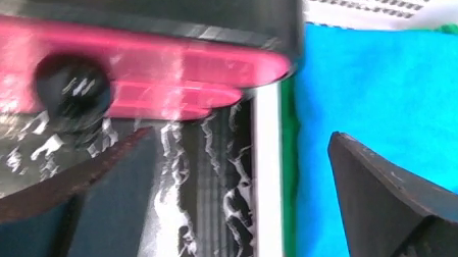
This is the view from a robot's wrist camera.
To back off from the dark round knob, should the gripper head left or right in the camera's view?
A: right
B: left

A

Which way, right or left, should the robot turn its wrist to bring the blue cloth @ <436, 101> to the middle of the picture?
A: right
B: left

A

